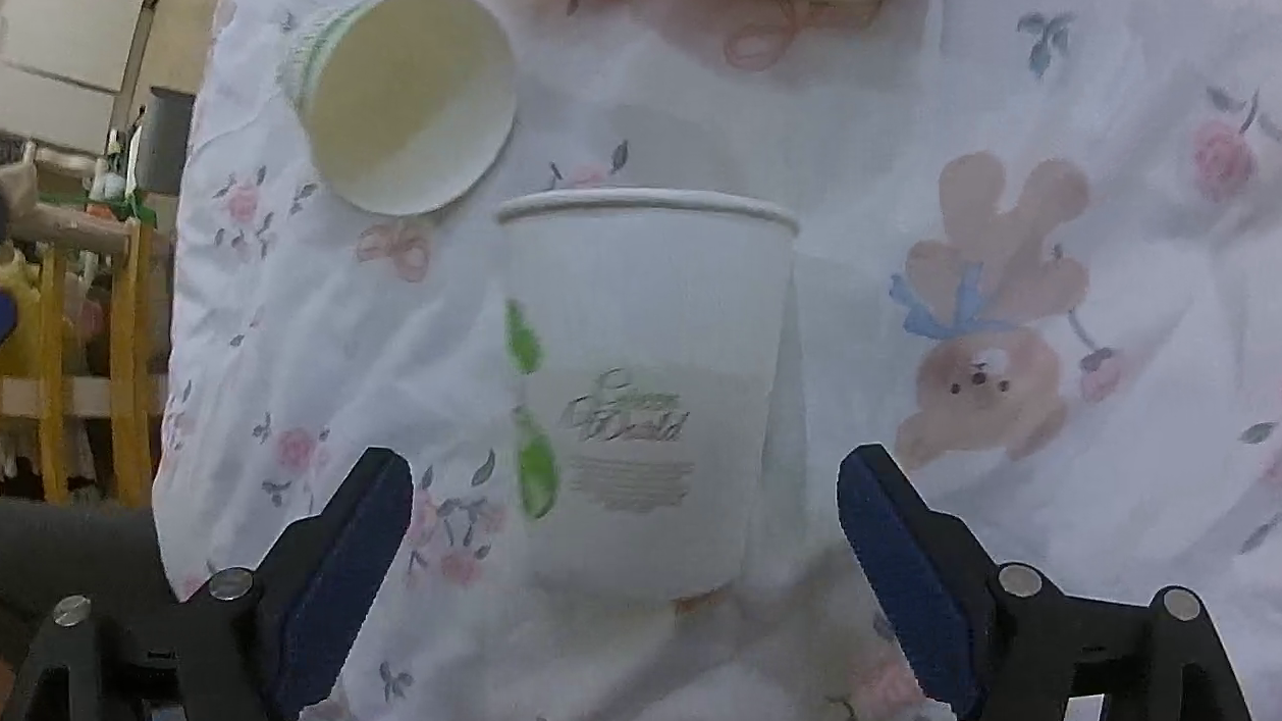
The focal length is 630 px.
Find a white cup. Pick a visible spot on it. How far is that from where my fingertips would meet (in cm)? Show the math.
Where the fingertips would meet: at (628, 460), depth ≈ 12.9 cm
White cup: at (646, 301), depth ≈ 11.6 cm
Ahead = object depth − fingertip depth = 11.6 − 12.9 = -1.3 cm
Right of the fingertips ≈ 0.3 cm
Down from the fingertips ≈ -3.4 cm
Distance = √(ahead² + right² + down²) = √((-1.3)² + 0.3² + (-3.4)²) = 3.7 cm
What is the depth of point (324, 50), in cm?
15.7
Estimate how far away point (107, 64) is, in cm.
174.5
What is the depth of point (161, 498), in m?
0.241
